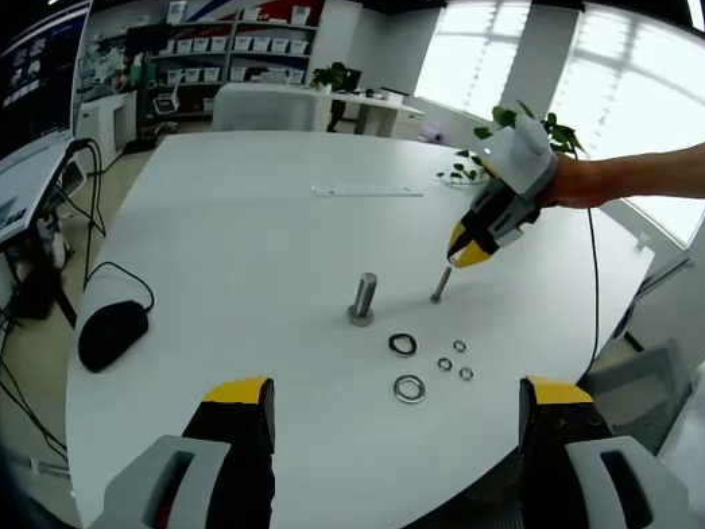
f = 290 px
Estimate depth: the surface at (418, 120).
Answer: 2.947 m
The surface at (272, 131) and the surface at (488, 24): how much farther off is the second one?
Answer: 1.322 m
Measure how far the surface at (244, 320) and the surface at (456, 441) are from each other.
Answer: 0.271 m
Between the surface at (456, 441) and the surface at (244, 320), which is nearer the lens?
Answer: the surface at (456, 441)
